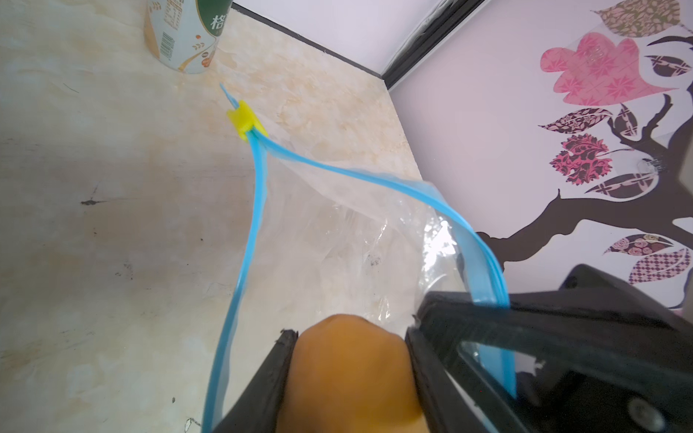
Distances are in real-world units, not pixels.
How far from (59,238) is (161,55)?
0.192 metres

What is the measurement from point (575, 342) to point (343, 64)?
1.904 ft

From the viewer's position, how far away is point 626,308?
0.092 metres

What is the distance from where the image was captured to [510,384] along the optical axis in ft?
0.324

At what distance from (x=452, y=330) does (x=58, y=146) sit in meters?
0.300

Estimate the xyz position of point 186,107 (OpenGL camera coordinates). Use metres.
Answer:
(-0.179, 0.114, -0.272)

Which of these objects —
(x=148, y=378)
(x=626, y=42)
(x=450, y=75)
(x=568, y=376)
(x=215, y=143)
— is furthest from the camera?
(x=450, y=75)

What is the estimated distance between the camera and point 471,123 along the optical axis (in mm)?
572

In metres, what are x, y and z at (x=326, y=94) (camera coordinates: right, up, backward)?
(-0.037, 0.215, -0.454)

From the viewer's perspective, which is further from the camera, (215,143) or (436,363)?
(215,143)

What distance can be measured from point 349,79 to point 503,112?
13.47 inches

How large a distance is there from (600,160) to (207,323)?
2.099 ft

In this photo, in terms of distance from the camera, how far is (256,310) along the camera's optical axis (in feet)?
0.839

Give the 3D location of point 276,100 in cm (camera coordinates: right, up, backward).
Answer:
(-10.6, 16.4, -36.5)

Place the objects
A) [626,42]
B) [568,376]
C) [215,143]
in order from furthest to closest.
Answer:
1. [626,42]
2. [215,143]
3. [568,376]

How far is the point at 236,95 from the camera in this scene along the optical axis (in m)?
0.321

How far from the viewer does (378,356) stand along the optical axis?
0.078 m

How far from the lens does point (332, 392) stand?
0.233 feet

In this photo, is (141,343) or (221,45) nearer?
(141,343)

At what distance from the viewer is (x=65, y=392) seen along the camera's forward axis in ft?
0.539

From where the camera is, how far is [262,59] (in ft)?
1.222

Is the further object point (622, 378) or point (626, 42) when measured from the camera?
point (626, 42)

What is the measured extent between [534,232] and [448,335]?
0.549 m
